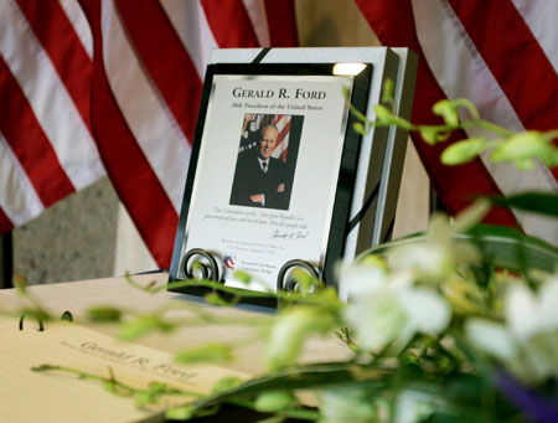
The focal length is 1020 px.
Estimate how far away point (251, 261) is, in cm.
112.5
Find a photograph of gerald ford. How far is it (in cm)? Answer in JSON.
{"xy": [267, 160], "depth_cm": 114.4}
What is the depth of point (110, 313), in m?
0.62
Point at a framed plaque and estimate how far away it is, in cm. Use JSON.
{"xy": [272, 170], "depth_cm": 113.8}
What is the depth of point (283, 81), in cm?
115.5
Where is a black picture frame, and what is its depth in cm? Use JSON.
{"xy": [293, 148], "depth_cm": 113.0}
